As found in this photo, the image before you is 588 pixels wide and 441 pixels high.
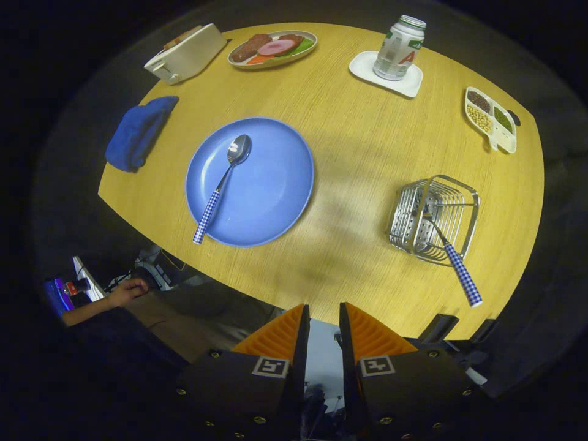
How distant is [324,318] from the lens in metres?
0.29

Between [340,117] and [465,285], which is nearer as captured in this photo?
[465,285]

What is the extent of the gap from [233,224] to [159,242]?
0.18 meters

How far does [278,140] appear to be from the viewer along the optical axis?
27.8cm

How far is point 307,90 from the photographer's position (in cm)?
27.9

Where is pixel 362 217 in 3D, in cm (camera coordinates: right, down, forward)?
(9.8, -0.5, 27.4)

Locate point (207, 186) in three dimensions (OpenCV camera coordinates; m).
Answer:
(-0.139, -0.062, 0.299)

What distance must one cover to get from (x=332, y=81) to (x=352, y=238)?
0.32 m

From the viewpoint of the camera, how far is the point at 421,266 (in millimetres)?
263

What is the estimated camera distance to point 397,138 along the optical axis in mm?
259

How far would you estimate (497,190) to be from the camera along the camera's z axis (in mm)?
227

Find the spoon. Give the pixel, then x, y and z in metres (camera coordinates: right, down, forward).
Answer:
(239, 149), at (-0.086, -0.121, 0.279)

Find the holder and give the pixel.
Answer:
[437,218]

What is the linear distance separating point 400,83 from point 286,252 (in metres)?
0.40

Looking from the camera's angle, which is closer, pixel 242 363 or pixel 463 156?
pixel 242 363

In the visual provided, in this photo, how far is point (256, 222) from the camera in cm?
29.0

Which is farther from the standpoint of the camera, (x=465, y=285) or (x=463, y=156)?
(x=463, y=156)

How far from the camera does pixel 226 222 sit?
11.66 inches

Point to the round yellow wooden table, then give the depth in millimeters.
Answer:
[359,152], 271 millimeters

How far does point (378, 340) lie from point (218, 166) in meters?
0.32
